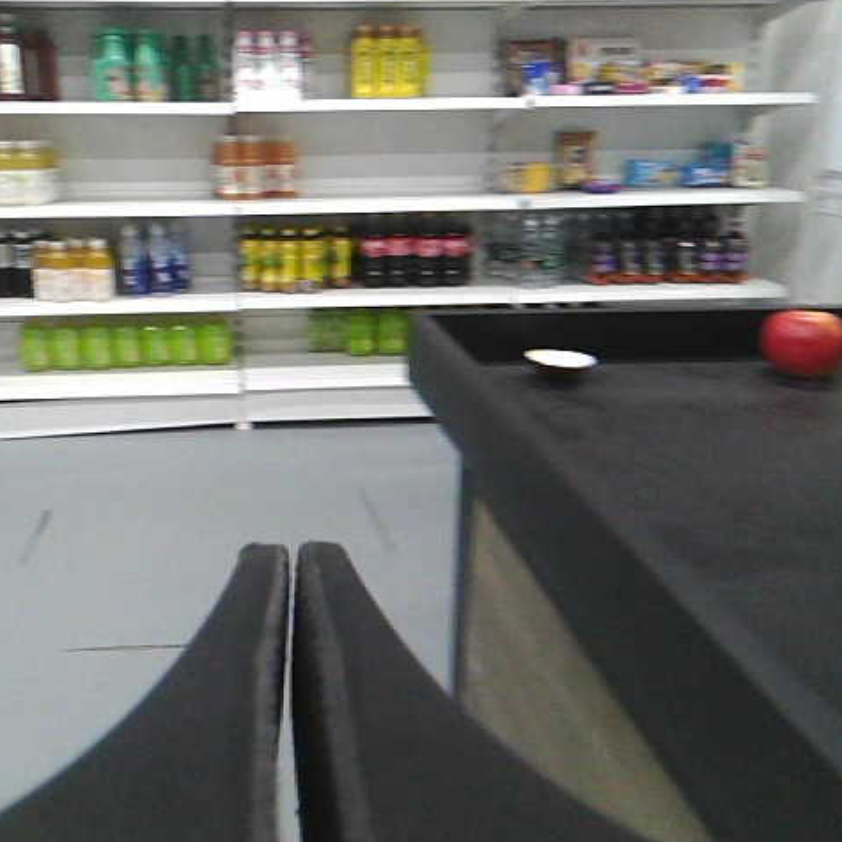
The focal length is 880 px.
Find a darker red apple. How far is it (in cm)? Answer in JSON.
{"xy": [803, 344], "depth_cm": 113.2}
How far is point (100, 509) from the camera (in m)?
2.344
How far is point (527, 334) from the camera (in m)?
0.956
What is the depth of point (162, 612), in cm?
187.8
